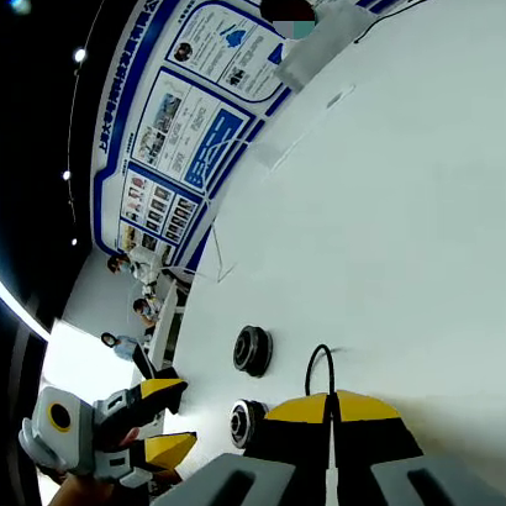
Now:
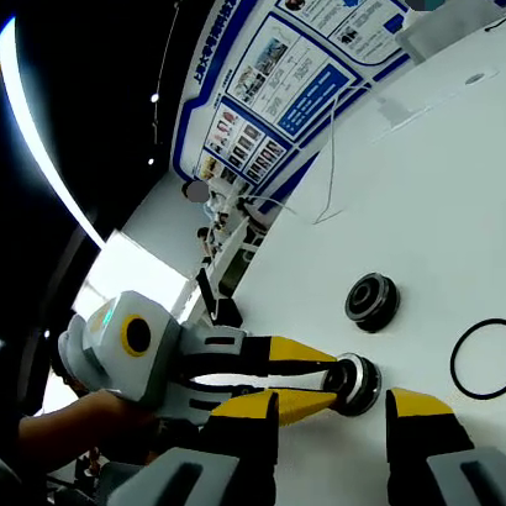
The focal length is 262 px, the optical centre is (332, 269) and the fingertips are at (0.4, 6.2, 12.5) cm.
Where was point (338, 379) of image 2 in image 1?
[235, 424]
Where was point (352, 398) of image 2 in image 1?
[246, 438]
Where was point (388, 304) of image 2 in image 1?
[261, 350]
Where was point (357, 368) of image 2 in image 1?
[245, 412]
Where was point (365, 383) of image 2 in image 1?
[253, 423]
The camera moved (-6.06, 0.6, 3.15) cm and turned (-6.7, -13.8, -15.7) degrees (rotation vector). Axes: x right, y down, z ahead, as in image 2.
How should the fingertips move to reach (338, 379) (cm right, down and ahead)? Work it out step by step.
Match in image 1: (235, 424)
Lens distortion: too large to triangulate
Depth ≈ 16.0 cm
Right of the camera ≈ 0.4 cm
Down from the camera ≈ 7.1 cm
Offset = (right, down, depth) - fingertips = (0.4, 7.1, 16.0) - (0.4, 6.2, 12.5) = (0.0, 0.9, 3.5) cm
Between the fingers? no
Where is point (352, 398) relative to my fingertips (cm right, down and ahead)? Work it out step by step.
Match in image 1: (246, 438)
Lens distortion: too large to triangulate
Depth ≈ 14.6 cm
Right of the camera ≈ 1.2 cm
Down from the camera ≈ 7.8 cm
Offset = (right, down, depth) - fingertips = (1.2, 7.8, 14.6) - (0.4, 6.2, 12.5) = (0.8, 1.6, 2.1) cm
Between the fingers? no
